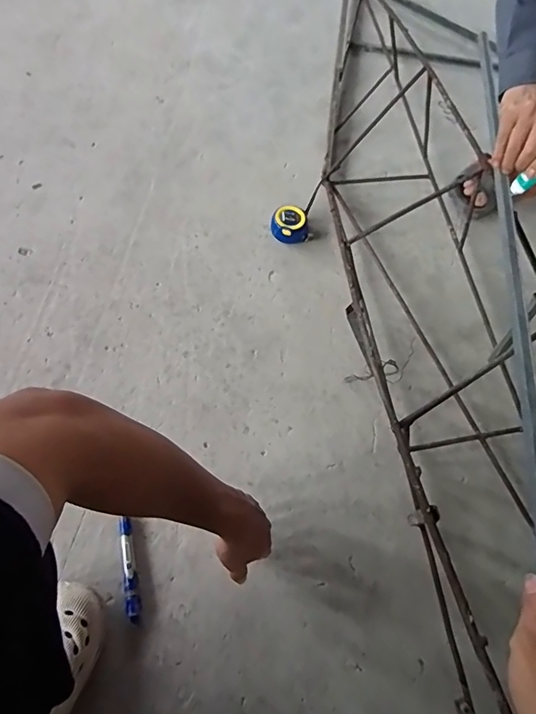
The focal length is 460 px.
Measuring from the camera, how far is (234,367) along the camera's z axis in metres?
0.774

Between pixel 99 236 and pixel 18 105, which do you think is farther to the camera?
pixel 18 105

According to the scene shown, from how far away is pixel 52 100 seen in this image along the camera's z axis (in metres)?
1.024

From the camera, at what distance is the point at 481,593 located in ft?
2.172

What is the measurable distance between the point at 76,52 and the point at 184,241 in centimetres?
61.5

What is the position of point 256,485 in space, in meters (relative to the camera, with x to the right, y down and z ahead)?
(-0.017, 0.194, 0.694)

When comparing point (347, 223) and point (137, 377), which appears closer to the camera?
point (137, 377)

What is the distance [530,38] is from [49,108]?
93.5 cm

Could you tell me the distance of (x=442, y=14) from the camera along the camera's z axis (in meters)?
1.261

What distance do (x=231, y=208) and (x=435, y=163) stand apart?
0.482 metres

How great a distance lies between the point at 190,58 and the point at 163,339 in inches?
29.98

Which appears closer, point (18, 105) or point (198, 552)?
point (198, 552)

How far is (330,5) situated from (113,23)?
0.581 metres

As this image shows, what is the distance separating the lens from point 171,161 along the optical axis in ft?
3.174

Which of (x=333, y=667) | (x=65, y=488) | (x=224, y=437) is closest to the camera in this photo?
(x=65, y=488)

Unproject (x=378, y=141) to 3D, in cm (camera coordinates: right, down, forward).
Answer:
(25.6, -50.0, 106.4)

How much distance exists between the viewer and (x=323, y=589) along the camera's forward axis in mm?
644

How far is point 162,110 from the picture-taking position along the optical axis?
1029 mm

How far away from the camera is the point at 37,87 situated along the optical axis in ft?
3.410

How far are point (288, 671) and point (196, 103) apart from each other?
1094mm

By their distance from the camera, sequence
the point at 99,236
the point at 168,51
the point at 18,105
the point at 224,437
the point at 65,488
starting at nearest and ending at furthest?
the point at 65,488 < the point at 224,437 < the point at 99,236 < the point at 18,105 < the point at 168,51

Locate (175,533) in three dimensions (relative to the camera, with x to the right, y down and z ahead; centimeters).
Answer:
(-13.3, 25.3, 65.8)

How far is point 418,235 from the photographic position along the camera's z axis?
3.023 feet
